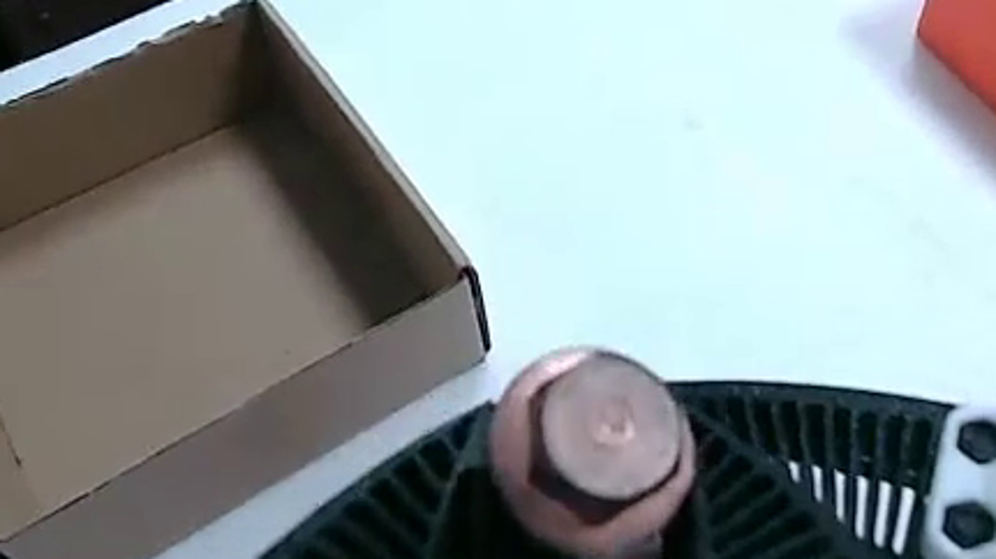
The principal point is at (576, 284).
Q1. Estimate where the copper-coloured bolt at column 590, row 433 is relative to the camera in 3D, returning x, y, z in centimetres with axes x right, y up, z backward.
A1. [0.1, -1.6, -10.9]

